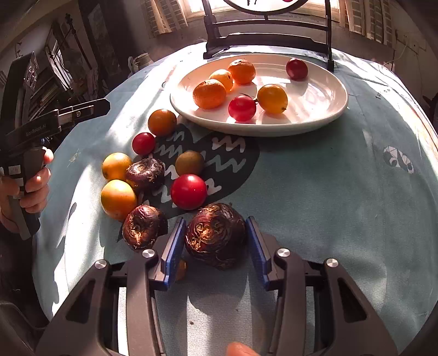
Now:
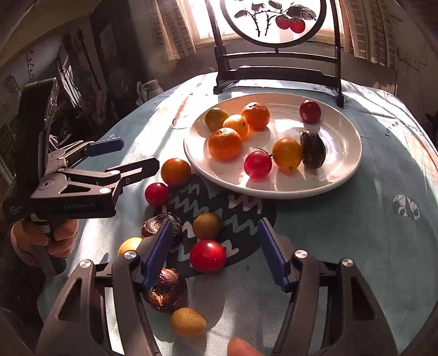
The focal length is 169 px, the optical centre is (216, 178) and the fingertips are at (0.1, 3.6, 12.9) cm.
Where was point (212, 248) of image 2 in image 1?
[192, 180]
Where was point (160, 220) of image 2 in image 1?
[143, 164]
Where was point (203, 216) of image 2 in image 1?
[185, 153]
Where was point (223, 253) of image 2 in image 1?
[204, 187]
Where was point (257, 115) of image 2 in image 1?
[242, 71]
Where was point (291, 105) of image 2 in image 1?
[278, 64]
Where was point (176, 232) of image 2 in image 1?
[157, 173]
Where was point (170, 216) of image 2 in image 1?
[154, 160]
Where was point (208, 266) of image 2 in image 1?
[188, 199]
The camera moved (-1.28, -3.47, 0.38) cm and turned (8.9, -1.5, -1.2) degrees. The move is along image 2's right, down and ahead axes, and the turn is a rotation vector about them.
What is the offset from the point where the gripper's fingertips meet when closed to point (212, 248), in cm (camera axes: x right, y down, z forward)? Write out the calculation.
Same point in image 1: (192, 180)
Lens distortion: too large to triangulate
Depth by eye ≈ 12.7 cm
Right of the camera ≈ -0.4 cm
Down from the camera ≈ 5.6 cm
From the fingertips = (right, down, depth) - fingertips = (-0.4, 5.6, 12.7) - (0.1, 3.6, 12.9) = (-0.5, 2.0, -0.2) cm
Between the fingers? no
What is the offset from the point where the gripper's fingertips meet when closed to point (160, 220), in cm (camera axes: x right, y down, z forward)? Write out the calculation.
Same point in image 1: (143, 164)
Lens distortion: too large to triangulate
Depth by eye ≈ 16.7 cm
Right of the camera ≈ -6.0 cm
Down from the camera ≈ 4.4 cm
From the fingertips = (right, down, depth) - fingertips = (-6.0, 4.4, 16.7) - (0.1, 3.6, 12.9) = (-6.1, 0.8, 3.8) cm
Between the fingers? no
